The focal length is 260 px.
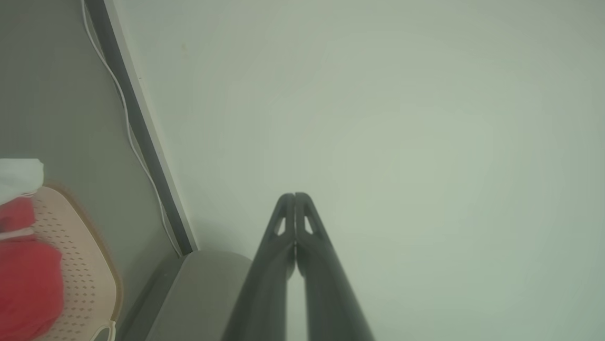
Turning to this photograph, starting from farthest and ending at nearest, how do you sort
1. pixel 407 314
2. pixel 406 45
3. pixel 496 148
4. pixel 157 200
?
pixel 407 314 > pixel 157 200 > pixel 496 148 > pixel 406 45

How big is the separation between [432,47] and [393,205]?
459 millimetres

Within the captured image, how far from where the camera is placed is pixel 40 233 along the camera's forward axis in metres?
0.398

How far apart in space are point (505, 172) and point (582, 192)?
0.867 feet

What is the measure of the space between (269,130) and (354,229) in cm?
44.7

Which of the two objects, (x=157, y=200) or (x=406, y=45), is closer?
(x=406, y=45)

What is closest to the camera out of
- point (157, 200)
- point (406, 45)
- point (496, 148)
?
point (406, 45)

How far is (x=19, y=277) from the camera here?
34.0 cm

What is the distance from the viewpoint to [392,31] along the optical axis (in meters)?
0.612

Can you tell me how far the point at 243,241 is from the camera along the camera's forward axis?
0.948 meters

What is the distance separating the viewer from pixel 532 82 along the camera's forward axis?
0.647m

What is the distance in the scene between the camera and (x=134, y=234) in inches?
28.40

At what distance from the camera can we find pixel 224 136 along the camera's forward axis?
75.6cm

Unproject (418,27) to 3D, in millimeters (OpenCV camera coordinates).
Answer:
(270, -333, 605)

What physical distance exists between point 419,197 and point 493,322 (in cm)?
74.1

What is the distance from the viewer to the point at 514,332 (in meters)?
1.054

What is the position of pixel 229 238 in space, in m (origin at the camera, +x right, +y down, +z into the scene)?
(-0.270, 0.250, 0.945)

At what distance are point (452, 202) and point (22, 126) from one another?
3.519ft

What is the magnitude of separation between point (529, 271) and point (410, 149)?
684mm

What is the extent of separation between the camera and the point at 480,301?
3.238ft

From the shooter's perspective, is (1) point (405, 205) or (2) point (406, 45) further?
(1) point (405, 205)

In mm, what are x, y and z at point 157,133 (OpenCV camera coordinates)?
(-429, -109, 759)

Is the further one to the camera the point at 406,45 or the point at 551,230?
the point at 551,230
